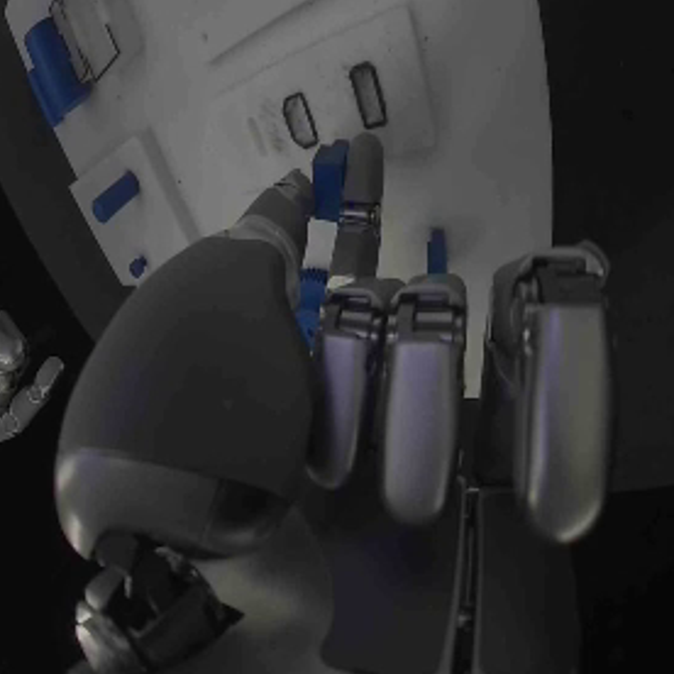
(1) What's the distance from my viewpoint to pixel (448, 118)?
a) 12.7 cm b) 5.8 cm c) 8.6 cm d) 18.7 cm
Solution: a
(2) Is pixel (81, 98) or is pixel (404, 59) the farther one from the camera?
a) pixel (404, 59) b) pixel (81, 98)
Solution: b
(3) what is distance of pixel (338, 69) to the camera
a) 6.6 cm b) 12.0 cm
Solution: b
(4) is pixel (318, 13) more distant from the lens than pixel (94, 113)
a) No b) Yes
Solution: a
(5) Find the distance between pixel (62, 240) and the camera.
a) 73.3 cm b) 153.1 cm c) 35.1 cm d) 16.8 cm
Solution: c
